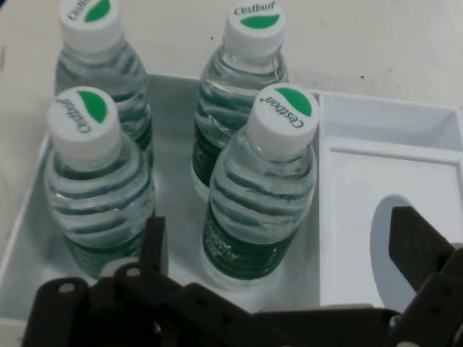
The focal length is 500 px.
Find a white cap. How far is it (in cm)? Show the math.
Position in the image: (283, 116)
Opposite edges: (271, 158), (294, 86)
Size in pixels = √((294 − 271)² + (158 − 86)²) = 76 px
Real size ≈ 3.6 cm
Depth = focal length × real size ÷ size in pixels = 500 × 3.6 ÷ 76 = 23.7 cm
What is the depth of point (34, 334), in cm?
10.8
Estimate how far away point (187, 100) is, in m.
0.405
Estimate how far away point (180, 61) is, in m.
0.501
